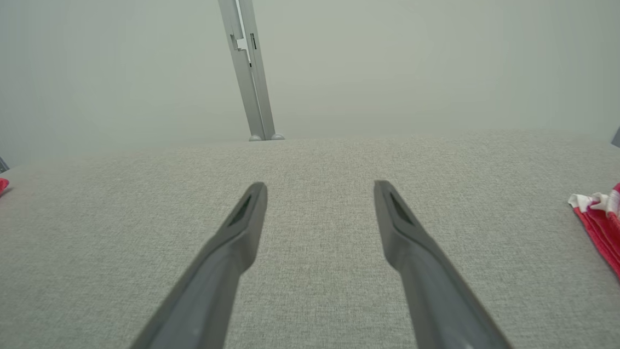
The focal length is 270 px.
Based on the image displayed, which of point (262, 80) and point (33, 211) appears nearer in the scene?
point (33, 211)

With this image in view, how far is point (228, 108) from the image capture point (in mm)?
736

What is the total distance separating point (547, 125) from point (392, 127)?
0.391 metres

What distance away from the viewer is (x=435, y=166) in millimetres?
326

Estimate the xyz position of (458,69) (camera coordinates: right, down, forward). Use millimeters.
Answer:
(348, -247, 623)

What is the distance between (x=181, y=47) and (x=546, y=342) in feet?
2.616

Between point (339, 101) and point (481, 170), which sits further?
point (339, 101)

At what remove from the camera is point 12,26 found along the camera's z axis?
657mm

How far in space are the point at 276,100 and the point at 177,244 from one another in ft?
1.728

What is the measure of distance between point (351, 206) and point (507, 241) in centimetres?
13.7

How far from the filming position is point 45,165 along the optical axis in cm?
45.4

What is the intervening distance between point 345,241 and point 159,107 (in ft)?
2.388

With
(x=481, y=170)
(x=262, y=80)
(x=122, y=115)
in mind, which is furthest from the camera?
(x=122, y=115)

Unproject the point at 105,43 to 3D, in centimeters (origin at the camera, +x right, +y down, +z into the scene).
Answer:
(-52.0, -33.4, 66.4)

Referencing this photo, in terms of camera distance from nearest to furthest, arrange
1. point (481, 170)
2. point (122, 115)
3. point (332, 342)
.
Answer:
point (332, 342) → point (481, 170) → point (122, 115)

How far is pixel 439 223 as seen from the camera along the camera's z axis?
0.248 m

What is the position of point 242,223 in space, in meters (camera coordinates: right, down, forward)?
(-0.021, 0.016, 0.086)

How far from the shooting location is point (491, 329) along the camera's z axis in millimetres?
57

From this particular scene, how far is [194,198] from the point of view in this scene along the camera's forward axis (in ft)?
1.023

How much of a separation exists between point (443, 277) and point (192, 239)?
0.791 feet

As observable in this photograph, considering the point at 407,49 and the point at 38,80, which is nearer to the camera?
the point at 407,49

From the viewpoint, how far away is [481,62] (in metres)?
0.610

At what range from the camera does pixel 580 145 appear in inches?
13.77
